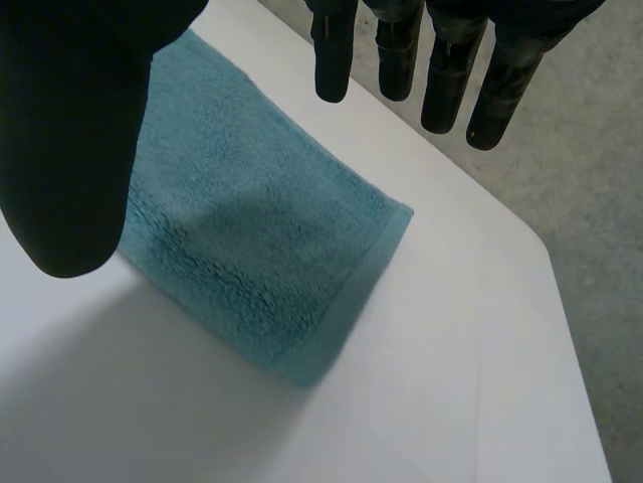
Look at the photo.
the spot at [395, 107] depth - 64.5 centimetres
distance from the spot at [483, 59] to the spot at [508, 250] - 28.4 centimetres
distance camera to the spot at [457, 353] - 27.8 centimetres
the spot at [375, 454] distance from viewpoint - 18.4 centimetres
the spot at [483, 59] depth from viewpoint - 57.3 centimetres
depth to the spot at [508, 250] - 50.3 centimetres
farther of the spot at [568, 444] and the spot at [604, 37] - the spot at [604, 37]
